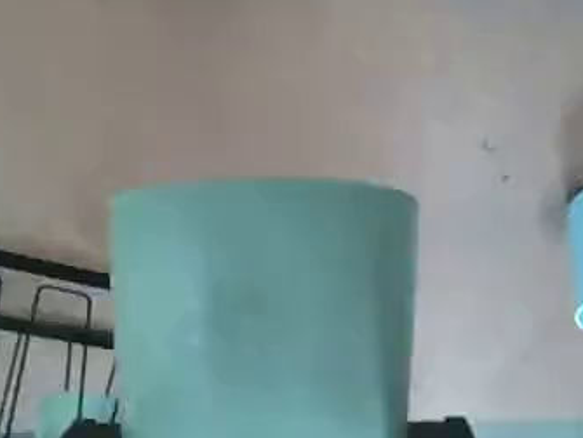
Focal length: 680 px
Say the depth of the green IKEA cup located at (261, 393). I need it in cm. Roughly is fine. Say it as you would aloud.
Eleven centimetres.
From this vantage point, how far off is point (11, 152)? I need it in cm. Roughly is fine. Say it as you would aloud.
Forty-two centimetres.
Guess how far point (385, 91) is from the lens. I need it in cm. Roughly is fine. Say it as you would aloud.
Thirty-seven centimetres.
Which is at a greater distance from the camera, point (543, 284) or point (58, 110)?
Point (543, 284).
